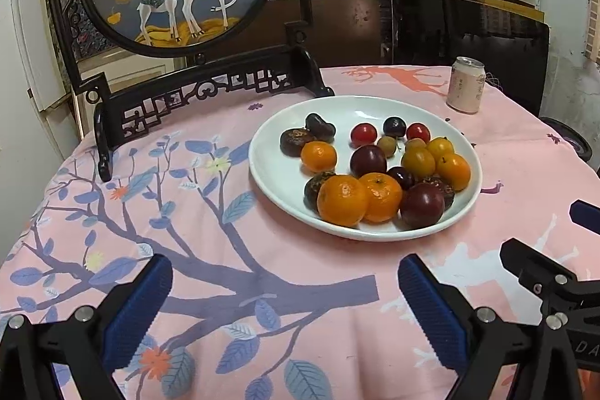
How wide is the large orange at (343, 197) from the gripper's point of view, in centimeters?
Around 3.9 cm.
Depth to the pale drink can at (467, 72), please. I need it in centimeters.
Around 36.8 cm.
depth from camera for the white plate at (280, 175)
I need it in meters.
Around 0.296 m.
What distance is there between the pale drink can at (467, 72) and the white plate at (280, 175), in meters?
Around 0.358 m.
